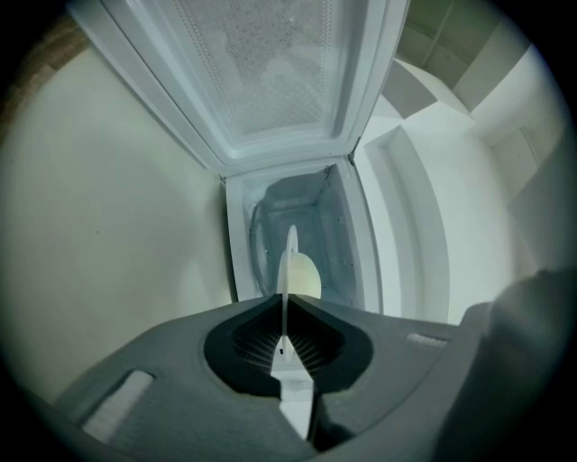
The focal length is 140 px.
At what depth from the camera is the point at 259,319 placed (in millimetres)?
74

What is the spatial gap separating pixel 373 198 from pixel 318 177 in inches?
17.43

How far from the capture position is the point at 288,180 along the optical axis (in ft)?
1.004

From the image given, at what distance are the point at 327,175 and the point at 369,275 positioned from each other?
208 mm

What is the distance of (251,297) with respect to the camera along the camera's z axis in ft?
0.693

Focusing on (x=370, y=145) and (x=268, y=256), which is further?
(x=370, y=145)

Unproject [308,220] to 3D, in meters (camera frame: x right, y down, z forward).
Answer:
(0.078, -0.032, 0.482)

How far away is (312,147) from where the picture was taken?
7.54 inches

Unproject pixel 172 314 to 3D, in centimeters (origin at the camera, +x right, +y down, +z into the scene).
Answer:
(-11.5, 8.6, 9.9)

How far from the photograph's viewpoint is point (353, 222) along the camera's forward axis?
0.210 metres

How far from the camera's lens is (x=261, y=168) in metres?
0.224

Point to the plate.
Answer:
(290, 262)

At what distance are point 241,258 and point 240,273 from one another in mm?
26

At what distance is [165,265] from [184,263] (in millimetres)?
27

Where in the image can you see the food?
(305,276)

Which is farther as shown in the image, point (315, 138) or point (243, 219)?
point (243, 219)

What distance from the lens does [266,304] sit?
89 millimetres

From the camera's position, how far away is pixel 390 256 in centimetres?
52.2

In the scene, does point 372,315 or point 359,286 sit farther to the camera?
point 359,286
